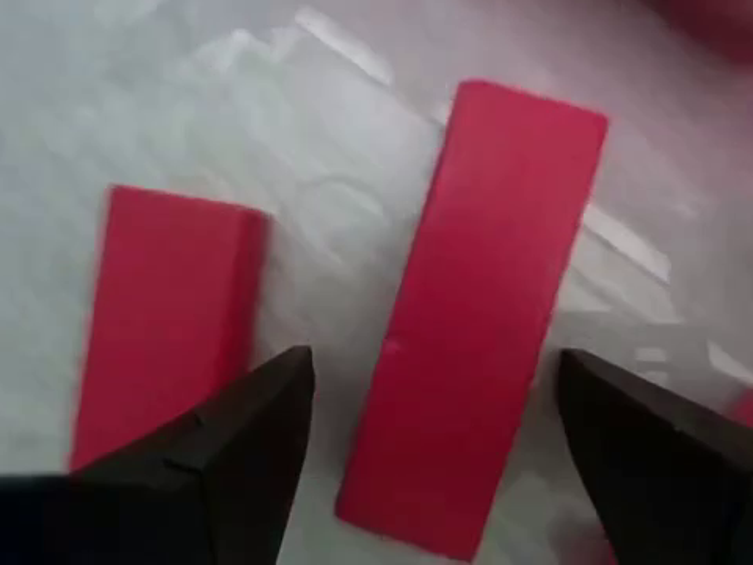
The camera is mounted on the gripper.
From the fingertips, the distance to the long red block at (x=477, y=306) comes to 0.021 metres.
